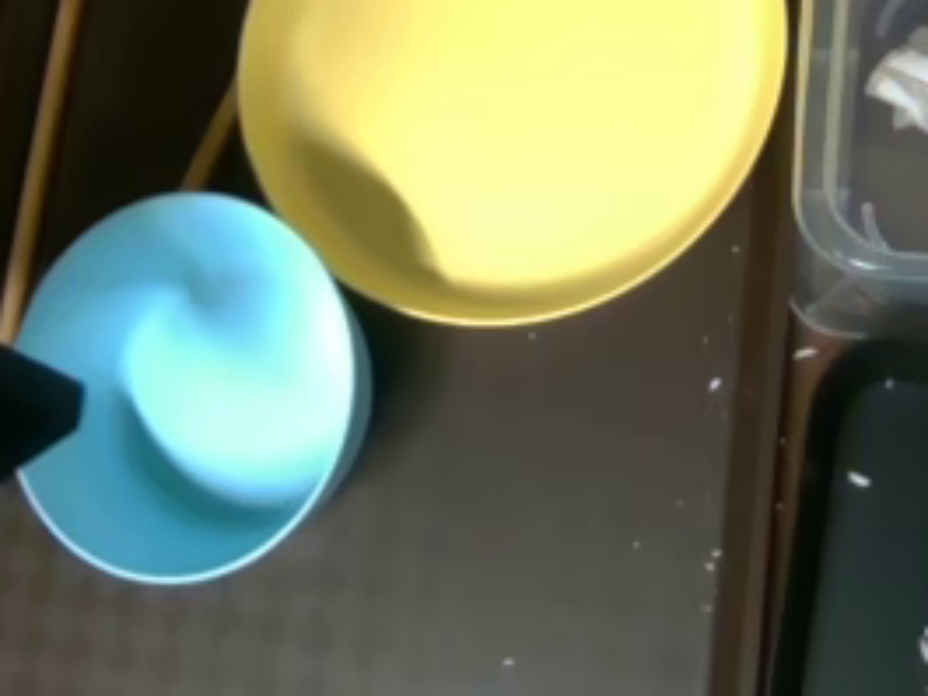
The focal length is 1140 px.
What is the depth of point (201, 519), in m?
0.38
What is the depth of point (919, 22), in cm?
35.2
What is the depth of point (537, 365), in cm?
37.1
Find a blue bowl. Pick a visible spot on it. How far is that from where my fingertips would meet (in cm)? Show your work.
Where the fingertips would meet: pixel (513, 674), depth ≈ 9.5 cm
Blue bowl: pixel (187, 313), depth ≈ 39.7 cm
Forward = object depth - fingertip depth = 39.7 - 9.5 = 30.2 cm
Right of the fingertips ≈ -11.4 cm
Down from the fingertips ≈ -1.5 cm
Total distance = √(forward² + right² + down²) = √(30.2² + (-11.4)² + (-1.5)²) = 32.3 cm
